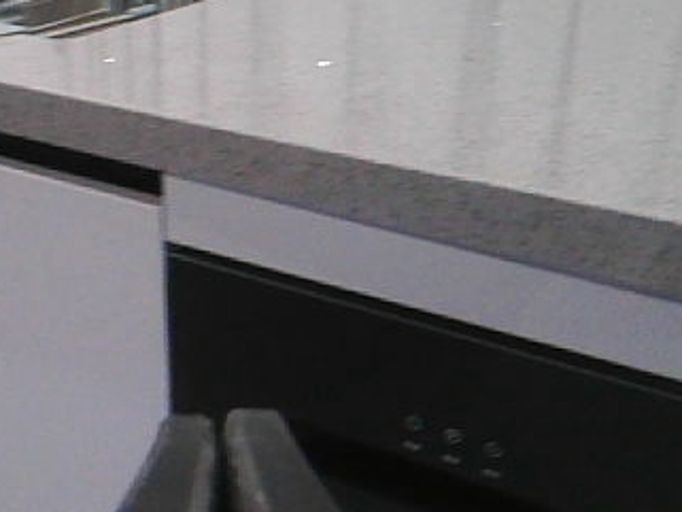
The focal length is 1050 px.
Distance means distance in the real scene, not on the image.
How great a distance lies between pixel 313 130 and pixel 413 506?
24.3 centimetres

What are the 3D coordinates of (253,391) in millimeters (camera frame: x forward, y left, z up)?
(716, 59, -93)

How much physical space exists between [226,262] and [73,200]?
0.419 ft

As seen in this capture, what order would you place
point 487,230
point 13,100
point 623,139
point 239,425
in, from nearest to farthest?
point 239,425
point 487,230
point 623,139
point 13,100

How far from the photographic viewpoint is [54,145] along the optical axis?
0.72 meters

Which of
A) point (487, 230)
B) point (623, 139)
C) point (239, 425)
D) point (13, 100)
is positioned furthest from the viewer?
point (13, 100)

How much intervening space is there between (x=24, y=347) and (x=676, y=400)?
1.592 ft

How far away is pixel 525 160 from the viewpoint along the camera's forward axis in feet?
1.99

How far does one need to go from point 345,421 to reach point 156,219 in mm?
184

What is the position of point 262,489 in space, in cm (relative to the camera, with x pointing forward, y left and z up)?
(9.7, 0.7, -2.2)

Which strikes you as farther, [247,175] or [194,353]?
[194,353]

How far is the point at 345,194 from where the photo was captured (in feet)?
2.03

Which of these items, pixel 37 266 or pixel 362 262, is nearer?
pixel 362 262

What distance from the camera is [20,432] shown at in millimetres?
856

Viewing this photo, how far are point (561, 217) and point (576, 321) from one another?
61 millimetres

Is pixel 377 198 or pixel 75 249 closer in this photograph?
pixel 377 198

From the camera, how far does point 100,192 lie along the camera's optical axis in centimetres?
71.6

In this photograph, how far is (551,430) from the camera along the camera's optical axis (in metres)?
0.62

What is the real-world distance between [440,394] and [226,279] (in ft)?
0.52

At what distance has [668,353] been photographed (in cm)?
57.0

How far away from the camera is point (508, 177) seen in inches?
22.90

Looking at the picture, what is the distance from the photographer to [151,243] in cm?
71.1

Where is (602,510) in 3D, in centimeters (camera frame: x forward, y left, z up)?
(62.0, -14.5, -14.3)
